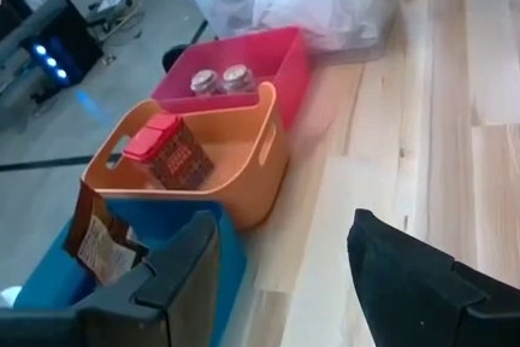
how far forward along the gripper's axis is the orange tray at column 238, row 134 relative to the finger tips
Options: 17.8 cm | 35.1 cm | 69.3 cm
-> 35.1 cm
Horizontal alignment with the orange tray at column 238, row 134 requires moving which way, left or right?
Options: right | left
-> left
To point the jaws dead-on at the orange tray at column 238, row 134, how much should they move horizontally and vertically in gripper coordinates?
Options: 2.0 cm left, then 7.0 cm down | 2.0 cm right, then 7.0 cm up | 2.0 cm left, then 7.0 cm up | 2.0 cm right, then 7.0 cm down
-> 2.0 cm left, then 7.0 cm down
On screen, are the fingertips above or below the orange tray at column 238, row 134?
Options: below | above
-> below
